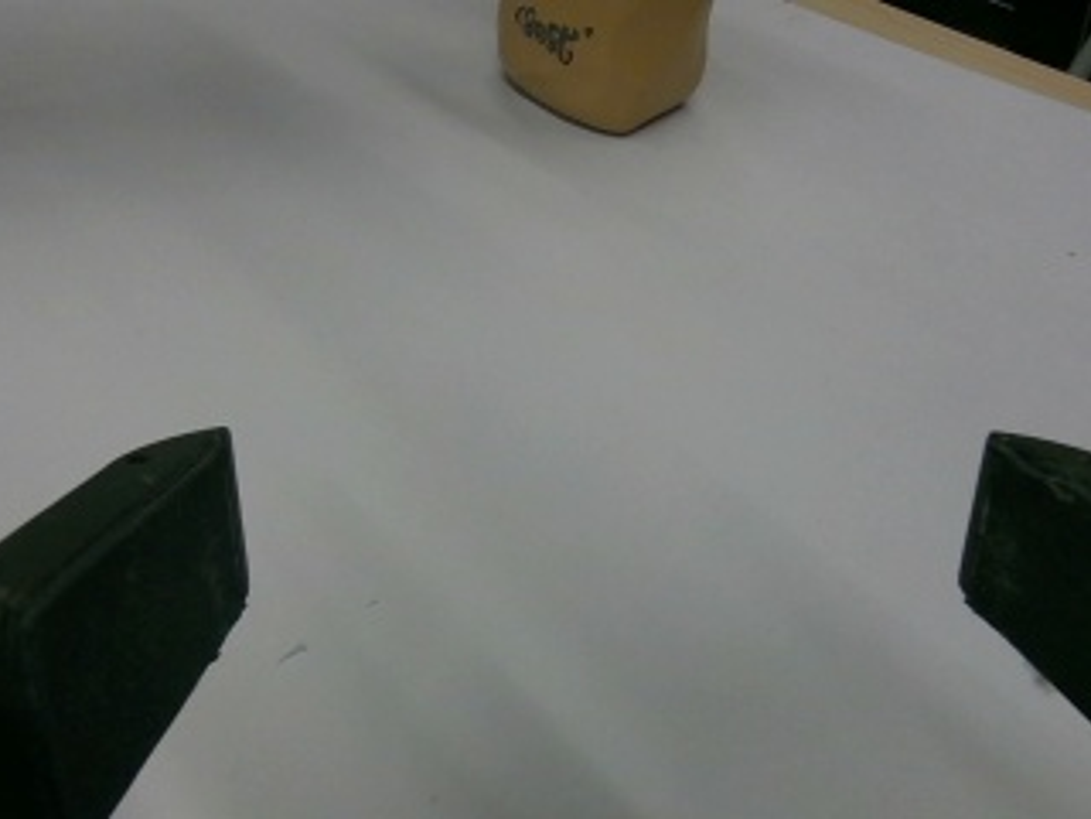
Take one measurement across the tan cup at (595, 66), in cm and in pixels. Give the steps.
Physical size ~ 7.9 cm
Edges: (502, 66), (704, 66)
Apparent size = 704 - 502 = 202 px
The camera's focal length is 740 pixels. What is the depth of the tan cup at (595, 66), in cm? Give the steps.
Depth = focal length * physical size / apparent size = 740 * 7.9 / 202 = 28.9 cm
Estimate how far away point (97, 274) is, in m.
0.224
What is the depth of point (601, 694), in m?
0.152
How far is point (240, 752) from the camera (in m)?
0.141
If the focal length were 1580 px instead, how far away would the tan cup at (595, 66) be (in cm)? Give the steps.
Depth = focal length * physical size / apparent size = 1580 * 7.9 / 202 = 61.8 cm
